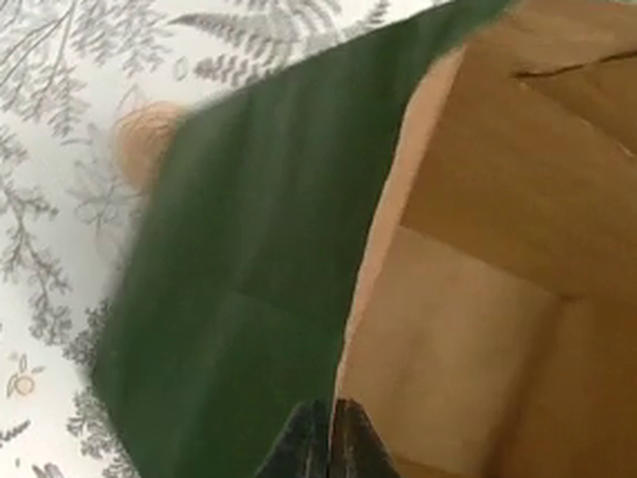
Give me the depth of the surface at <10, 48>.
37.1 centimeters
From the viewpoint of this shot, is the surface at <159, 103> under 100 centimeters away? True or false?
true
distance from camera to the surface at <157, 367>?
24.8 centimeters
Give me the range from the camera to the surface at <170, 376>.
23.3 centimeters
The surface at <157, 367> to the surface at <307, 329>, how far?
10.0 centimeters
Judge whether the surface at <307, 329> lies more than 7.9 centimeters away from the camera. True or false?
true
